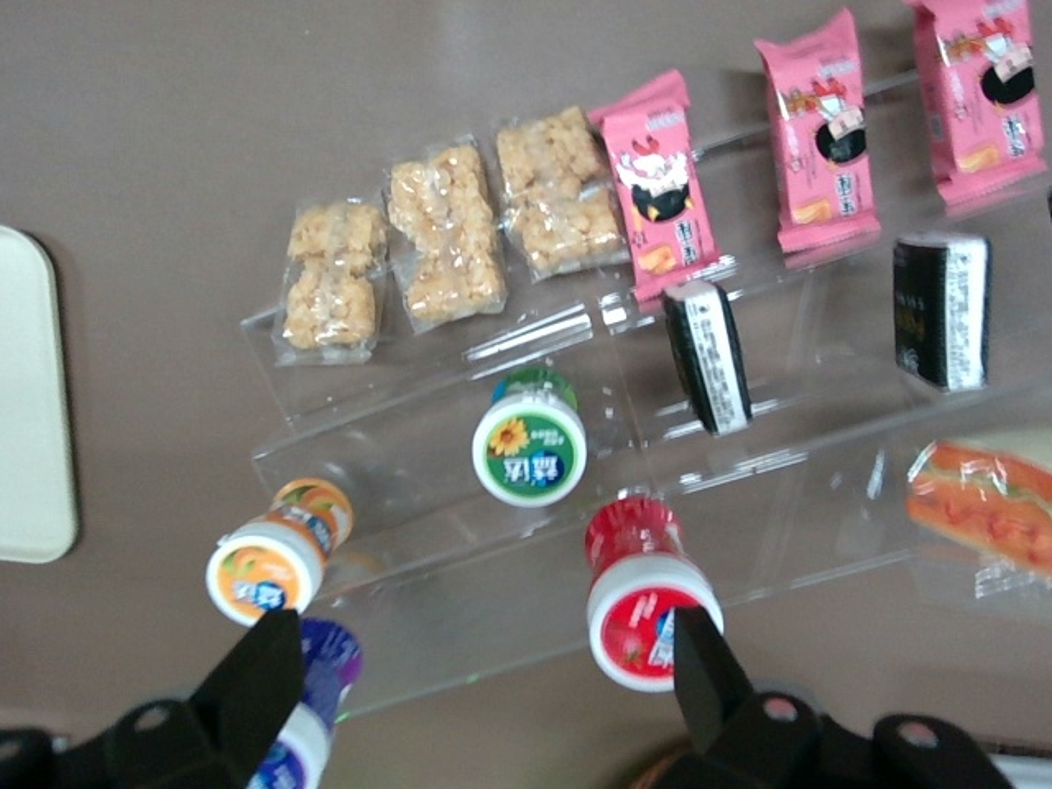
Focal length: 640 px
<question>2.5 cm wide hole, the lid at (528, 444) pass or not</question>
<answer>no</answer>
